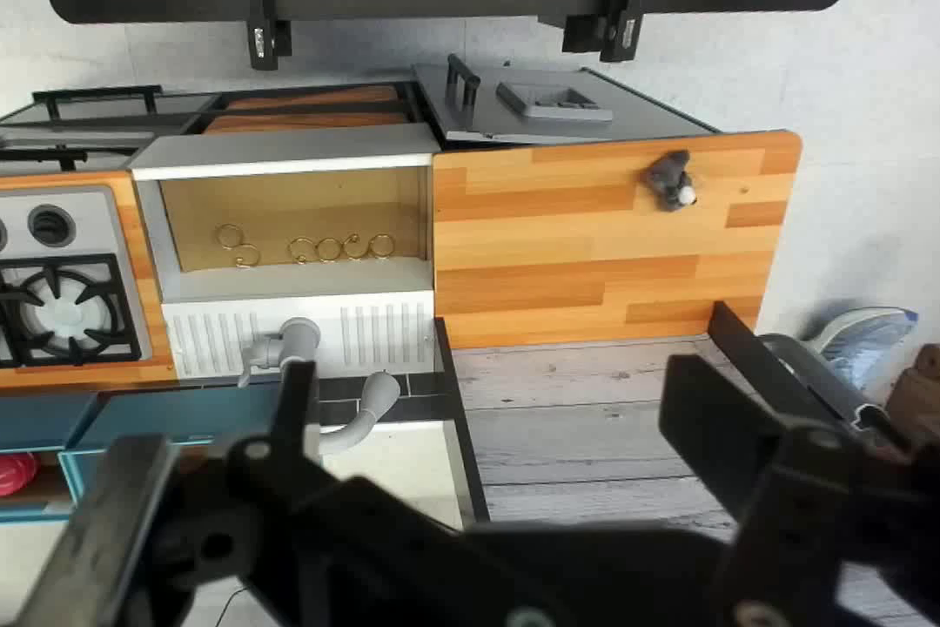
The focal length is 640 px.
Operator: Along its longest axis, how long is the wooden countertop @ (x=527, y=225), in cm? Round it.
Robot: Maybe 43 cm.
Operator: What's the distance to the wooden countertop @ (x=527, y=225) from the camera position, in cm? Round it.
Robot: I'd estimate 77 cm.
